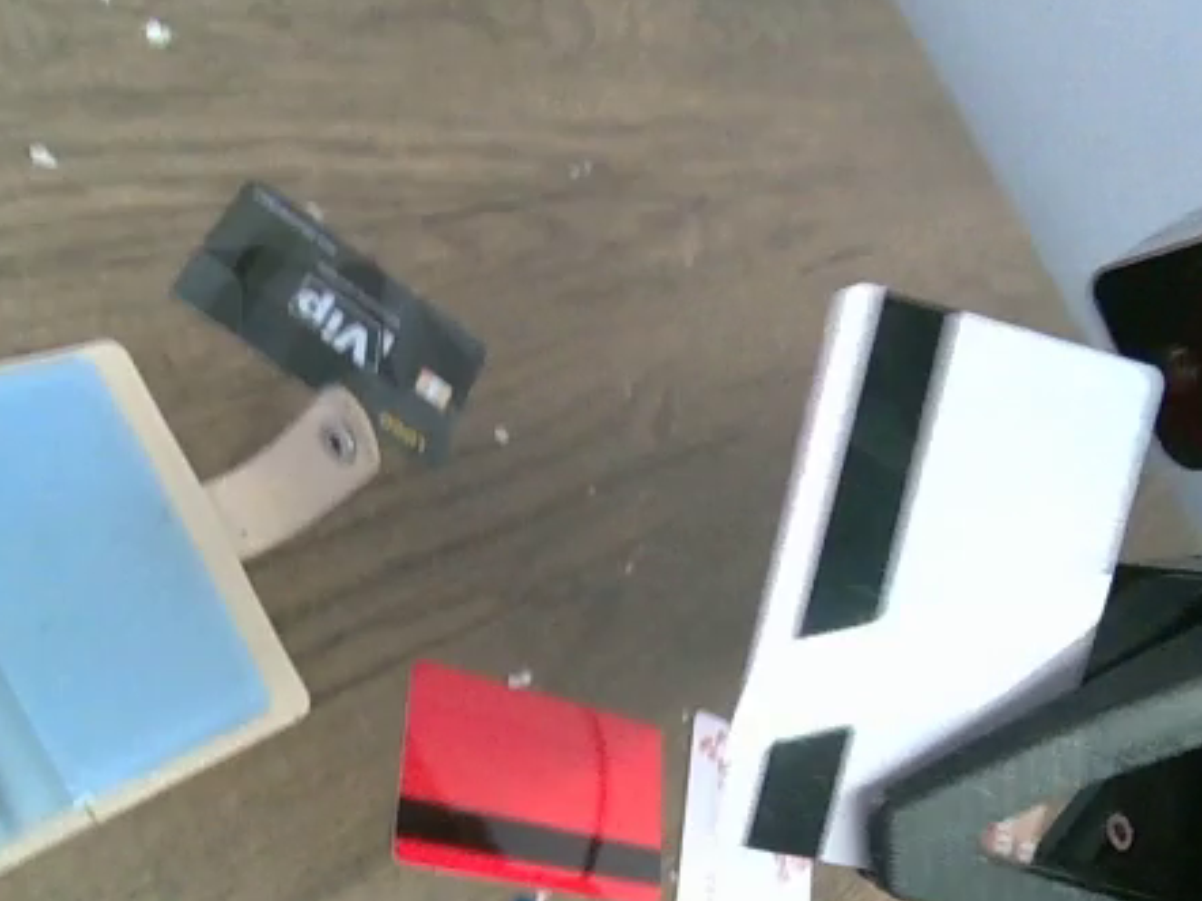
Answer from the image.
In the photo, does the red striped card seen at (534, 782) lie right or left of the black card seen at (333, 319)? Answer in JSON.
=> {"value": "right"}
Which horizontal direction should the white striped card seen at (972, 534) be moved so that it is in the centre of the image, not off to one side? Answer in JSON.
=> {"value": "left"}
Would carrying the black card seen at (333, 319) to the white striped card seen at (972, 534) move it farther from the camera or closer to the camera? Answer in JSON.
=> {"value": "closer"}
In the photo, does the card holder seen at (256, 646) lie right or left of the red striped card seen at (534, 782)? Answer in JSON.
=> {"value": "left"}
Does the red striped card seen at (534, 782) stay within the width that fits between gripper fingers opened to 5 inches? Answer in JSON.
=> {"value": true}
